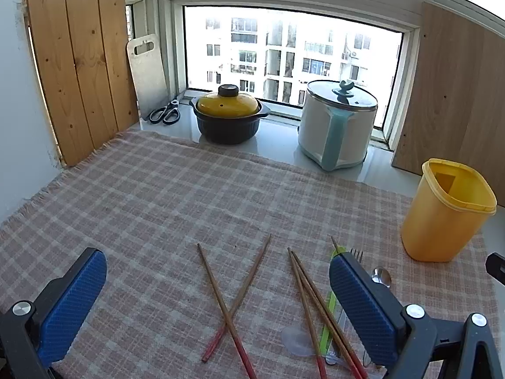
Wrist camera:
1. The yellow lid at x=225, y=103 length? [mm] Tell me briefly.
It comes to about 145 millimeters.
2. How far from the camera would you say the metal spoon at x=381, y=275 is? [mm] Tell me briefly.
The metal spoon at x=381, y=275 sits about 334 millimeters away.
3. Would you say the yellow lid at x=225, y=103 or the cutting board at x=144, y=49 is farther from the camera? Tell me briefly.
The cutting board is further.
